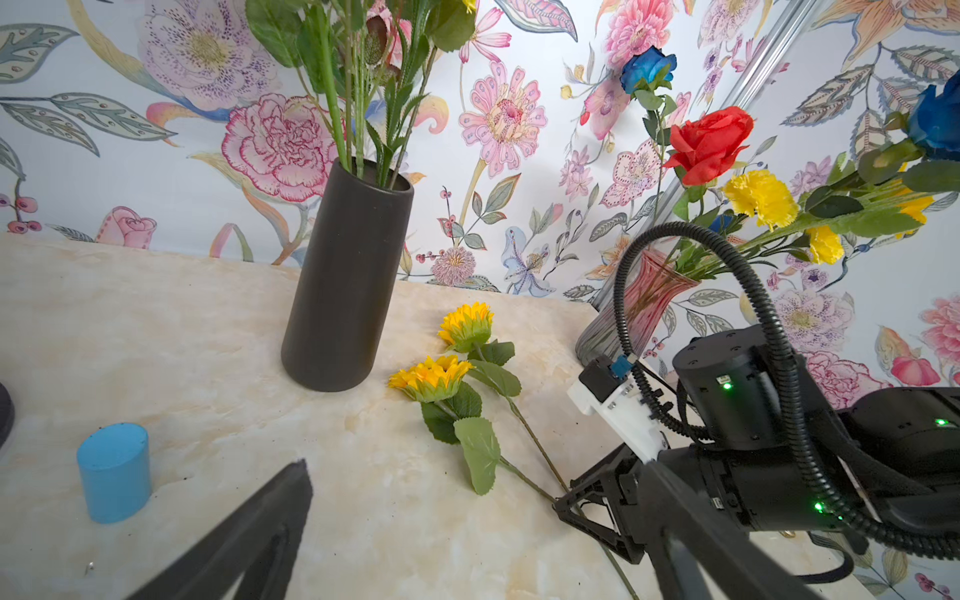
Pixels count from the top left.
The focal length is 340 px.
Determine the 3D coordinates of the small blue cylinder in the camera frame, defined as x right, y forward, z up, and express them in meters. (-0.215, 0.200, -0.089)
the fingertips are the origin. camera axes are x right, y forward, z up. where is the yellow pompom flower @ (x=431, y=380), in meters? (-0.046, 0.257, -0.036)
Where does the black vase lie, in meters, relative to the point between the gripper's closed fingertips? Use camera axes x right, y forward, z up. (-0.105, 0.189, 0.075)
